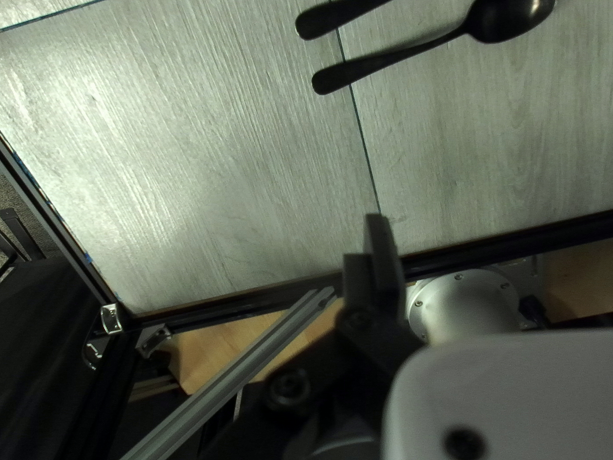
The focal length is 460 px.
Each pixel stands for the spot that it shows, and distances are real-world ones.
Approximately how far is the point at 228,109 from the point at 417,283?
277 mm

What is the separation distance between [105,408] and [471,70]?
46.1cm

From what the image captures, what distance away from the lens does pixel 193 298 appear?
531 millimetres

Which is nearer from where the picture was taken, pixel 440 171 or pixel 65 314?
pixel 440 171

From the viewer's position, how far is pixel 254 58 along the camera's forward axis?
37.6cm

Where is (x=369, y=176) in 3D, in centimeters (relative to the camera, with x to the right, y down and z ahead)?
(6.1, -5.1, 43.6)

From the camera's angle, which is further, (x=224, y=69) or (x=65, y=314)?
(x=65, y=314)

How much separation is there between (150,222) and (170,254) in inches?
1.70

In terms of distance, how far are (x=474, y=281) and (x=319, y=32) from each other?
298 mm

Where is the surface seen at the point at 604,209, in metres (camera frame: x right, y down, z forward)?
(0.305, -0.021, 0.451)

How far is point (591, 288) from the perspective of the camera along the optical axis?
1.670 feet

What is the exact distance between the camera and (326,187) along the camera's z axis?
44.4 cm

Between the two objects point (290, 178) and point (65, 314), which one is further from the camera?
point (65, 314)

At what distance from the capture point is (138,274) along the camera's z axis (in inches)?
20.18

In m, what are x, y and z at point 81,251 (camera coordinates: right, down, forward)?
(-0.236, 0.023, 0.498)

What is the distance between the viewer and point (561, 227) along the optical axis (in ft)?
1.50

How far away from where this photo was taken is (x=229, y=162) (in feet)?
1.42

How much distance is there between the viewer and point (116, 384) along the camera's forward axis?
48.5 cm

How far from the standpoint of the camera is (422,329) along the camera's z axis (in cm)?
52.7

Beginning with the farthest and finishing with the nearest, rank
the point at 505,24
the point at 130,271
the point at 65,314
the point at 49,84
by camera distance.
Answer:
1. the point at 65,314
2. the point at 130,271
3. the point at 49,84
4. the point at 505,24

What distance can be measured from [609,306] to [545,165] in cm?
22.5

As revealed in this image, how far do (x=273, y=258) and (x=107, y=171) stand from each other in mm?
182

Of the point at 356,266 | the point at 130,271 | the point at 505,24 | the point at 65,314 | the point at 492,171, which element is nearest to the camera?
the point at 356,266
